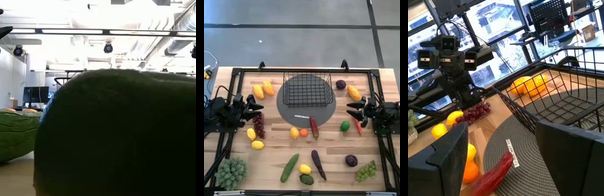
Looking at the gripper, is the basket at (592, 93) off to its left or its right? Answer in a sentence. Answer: Compared with the jaws, the basket at (592, 93) is off to the right.
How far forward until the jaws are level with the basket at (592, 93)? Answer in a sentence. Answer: Along the gripper's pointing direction, the basket at (592, 93) lies ahead of the fingertips by 33.1cm.
